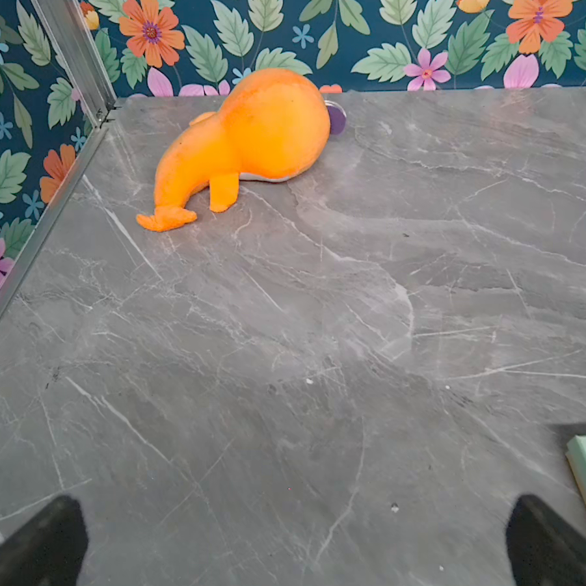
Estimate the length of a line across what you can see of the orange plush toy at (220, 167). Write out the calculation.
Actual size ≈ 21.9 cm
Endpoints: (147, 228), (317, 89)
Size in the image = √((317 - 147)² + (228 - 89)²) = 220 px
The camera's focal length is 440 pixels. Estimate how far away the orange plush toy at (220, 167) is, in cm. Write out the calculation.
Distance from the camera = focal length × actual size / size in the image = 440 × 21.9 / 220 = 43.8 cm
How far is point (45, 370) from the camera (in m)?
0.375
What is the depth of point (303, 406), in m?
0.338
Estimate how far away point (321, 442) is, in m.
0.320
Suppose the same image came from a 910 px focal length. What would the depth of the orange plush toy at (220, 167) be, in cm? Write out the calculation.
Distance from the camera = focal length × actual size / size in the image = 910 × 21.9 / 220 = 90.6 cm
